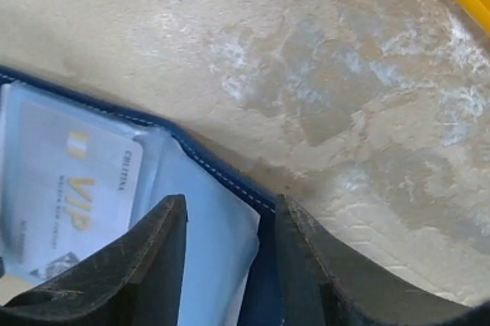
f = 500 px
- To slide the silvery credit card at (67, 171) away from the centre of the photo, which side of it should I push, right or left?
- right
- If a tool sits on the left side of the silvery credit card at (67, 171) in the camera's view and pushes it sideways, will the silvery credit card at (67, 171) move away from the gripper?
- no
